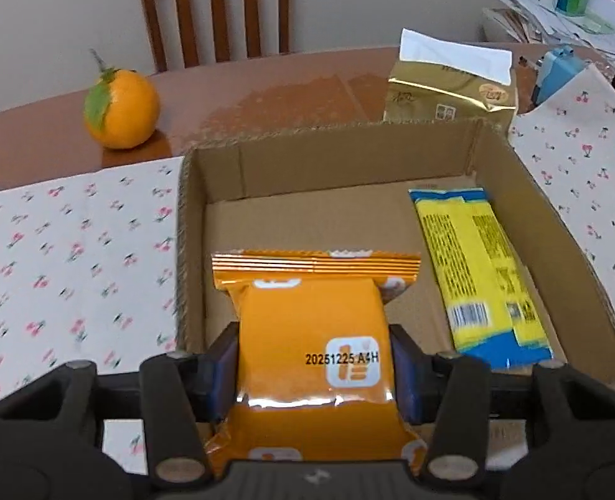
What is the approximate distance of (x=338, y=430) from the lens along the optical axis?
120mm

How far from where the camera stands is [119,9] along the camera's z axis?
100.4 centimetres

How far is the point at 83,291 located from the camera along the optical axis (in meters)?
0.337

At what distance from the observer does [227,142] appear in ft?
1.113

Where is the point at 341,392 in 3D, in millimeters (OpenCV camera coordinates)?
(9, 39, 123)

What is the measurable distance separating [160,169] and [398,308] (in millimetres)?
259

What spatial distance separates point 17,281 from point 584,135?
596 mm

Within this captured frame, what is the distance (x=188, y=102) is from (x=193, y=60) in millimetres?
676

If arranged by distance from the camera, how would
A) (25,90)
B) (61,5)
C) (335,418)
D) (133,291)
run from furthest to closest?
(25,90) > (61,5) > (133,291) > (335,418)

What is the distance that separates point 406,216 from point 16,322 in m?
0.331

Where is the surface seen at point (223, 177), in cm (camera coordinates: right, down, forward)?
(-6.7, -5.7, 35.9)

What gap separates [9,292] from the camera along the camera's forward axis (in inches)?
13.12

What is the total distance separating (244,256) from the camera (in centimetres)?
15.9

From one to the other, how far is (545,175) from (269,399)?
0.408 meters

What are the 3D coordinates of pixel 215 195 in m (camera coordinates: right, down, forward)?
(-0.075, -0.044, 0.371)

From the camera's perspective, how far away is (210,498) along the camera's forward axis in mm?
55

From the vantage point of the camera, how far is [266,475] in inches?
2.37

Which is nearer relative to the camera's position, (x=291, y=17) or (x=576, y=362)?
(x=576, y=362)

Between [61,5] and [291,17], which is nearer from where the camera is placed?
[61,5]

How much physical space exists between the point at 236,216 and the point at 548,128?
1.212ft

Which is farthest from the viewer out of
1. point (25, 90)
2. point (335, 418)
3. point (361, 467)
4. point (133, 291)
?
point (25, 90)

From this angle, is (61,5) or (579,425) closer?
(579,425)

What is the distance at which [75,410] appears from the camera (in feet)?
0.252
